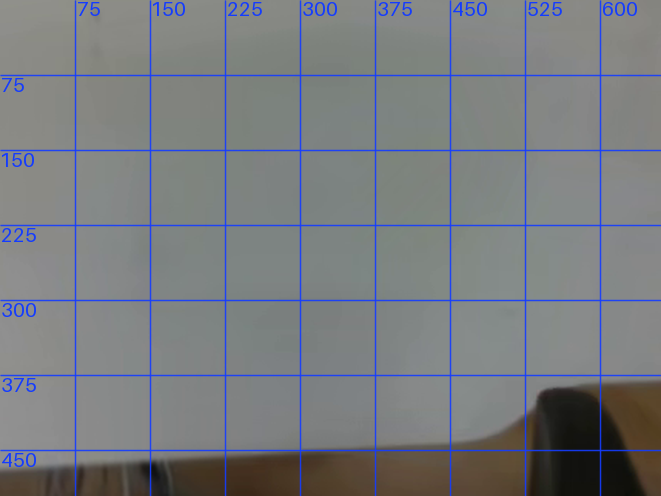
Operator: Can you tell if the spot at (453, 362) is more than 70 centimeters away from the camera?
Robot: Nope.
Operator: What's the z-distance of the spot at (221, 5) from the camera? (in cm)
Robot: Around 50.6 centimeters.
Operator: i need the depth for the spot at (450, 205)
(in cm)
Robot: Around 48.0 centimeters.
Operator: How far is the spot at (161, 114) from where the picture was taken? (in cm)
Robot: Around 49.4 centimeters.
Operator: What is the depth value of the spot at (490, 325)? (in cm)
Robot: Around 46.8 centimeters.
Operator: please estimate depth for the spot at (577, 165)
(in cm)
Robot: Around 48.4 centimeters.
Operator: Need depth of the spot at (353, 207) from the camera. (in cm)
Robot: Around 48.1 centimeters.
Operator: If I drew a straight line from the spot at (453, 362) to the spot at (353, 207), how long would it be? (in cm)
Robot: Around 9.4 centimeters.
